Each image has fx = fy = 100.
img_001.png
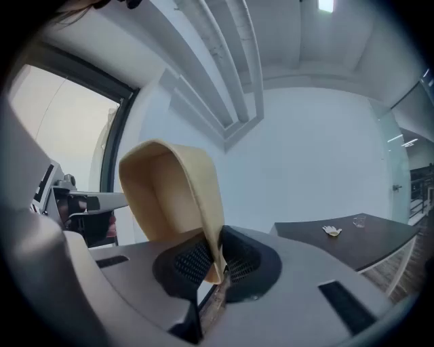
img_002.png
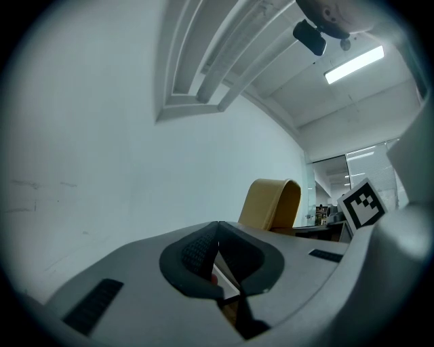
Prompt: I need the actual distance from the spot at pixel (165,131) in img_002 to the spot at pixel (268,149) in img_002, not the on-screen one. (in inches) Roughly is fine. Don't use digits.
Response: forty-nine inches

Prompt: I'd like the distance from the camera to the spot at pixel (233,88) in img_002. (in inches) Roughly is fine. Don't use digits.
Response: thirty inches

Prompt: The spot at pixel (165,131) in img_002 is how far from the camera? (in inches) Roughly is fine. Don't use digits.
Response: twenty-eight inches

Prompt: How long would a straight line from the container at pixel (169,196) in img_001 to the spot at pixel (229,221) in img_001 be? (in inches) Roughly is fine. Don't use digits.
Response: fifty-one inches

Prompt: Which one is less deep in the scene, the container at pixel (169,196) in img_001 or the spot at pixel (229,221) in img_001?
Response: the container at pixel (169,196) in img_001

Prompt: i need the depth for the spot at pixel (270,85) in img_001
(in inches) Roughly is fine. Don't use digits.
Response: forty-eight inches

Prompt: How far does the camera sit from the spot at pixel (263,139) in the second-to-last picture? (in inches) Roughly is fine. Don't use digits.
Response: forty-seven inches

